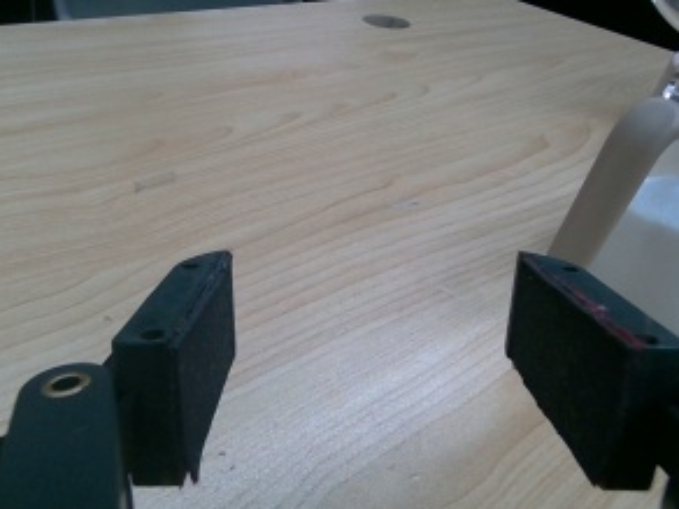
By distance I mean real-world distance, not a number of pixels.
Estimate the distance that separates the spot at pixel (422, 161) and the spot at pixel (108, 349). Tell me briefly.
Straight line: 7.9 inches.
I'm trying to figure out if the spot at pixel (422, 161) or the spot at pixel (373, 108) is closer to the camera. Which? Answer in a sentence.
I'd say the spot at pixel (422, 161).
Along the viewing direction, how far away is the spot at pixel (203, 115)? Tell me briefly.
Estimated at 12.3 inches.
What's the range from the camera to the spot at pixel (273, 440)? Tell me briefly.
Looks like 6.0 inches.
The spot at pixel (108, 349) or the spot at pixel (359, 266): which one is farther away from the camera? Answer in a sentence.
The farther one is the spot at pixel (359, 266).
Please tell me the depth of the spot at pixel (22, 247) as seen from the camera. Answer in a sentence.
The depth is 8.0 inches.
